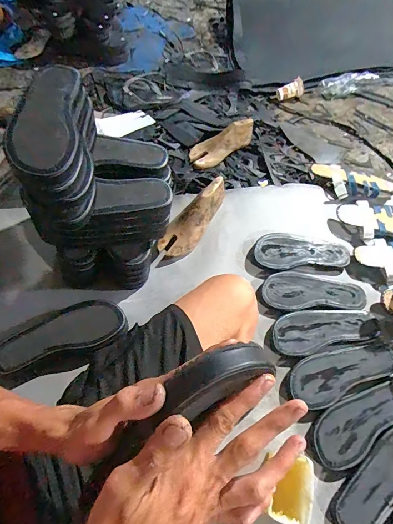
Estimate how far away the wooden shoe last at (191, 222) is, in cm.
76.7
